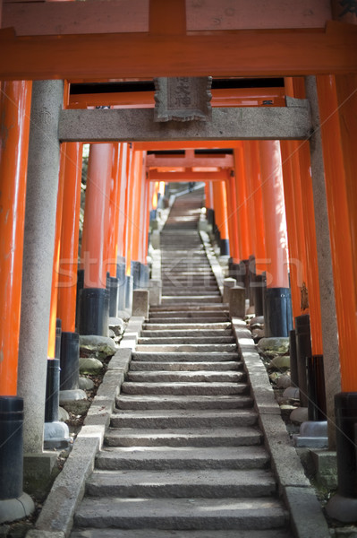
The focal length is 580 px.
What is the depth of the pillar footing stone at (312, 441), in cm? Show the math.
Edge pixels: (293, 441), (328, 443)
Actual span ~ 33.6 cm
Apparent span = sqrt((328 - 293)**2 + (443 - 441)**2) = 35 px
Distance = focal length * actual span / apparent span = 580 * 33.6 / 35 = 556.8 cm
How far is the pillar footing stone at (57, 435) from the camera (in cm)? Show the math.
Edge pixels: (57, 420), (57, 450)
Actual span ~ 29.4 cm
Apparent span = 450 - 420 = 30 px
Distance = focal length * actual span / apparent span = 580 * 29.4 / 30 = 568.4 cm
